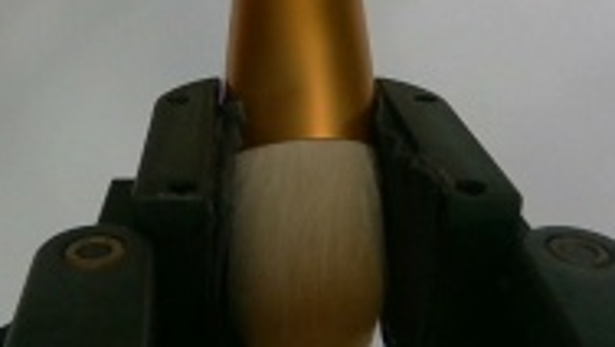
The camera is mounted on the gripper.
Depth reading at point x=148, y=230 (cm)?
7.5
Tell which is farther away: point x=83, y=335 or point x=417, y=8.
point x=417, y=8
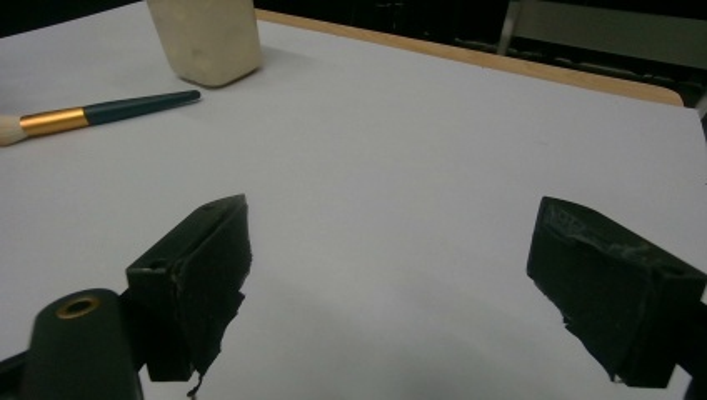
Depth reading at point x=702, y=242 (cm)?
21.7
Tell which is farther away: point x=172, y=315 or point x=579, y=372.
point x=579, y=372
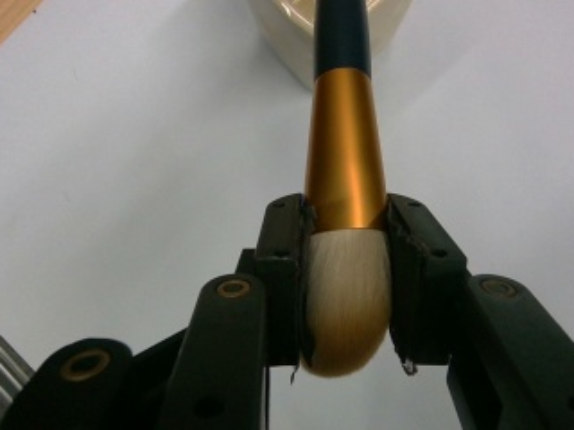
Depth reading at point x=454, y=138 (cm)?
28.0
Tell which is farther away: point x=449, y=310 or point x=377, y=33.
point x=377, y=33
